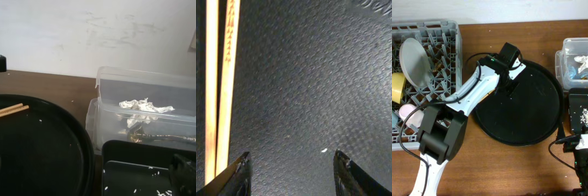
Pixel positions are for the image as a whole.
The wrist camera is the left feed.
Compute the distance from the fingertips to the wrapper near (173,138). In inches, please. Answer in JSON.
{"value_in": 10.1}
